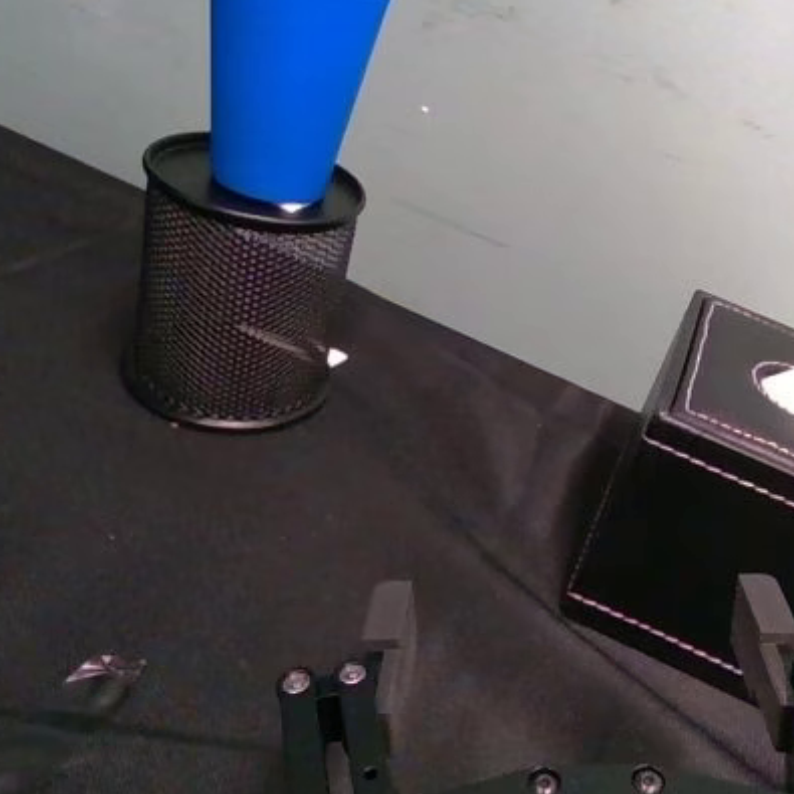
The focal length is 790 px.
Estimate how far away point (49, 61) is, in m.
0.82
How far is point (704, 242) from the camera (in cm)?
65.7
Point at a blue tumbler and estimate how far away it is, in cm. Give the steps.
Pixel: (298, 21)
Edges: (212, 58), (355, 101)
Apparent size = √((355 − 212)² + (101 − 58)²) = 149 px
Physical size ≈ 5.0 cm
Distance = focal length × physical size / apparent size = 790 × 5.0 / 149 = 26.5 cm
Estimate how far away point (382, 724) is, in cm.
13.1
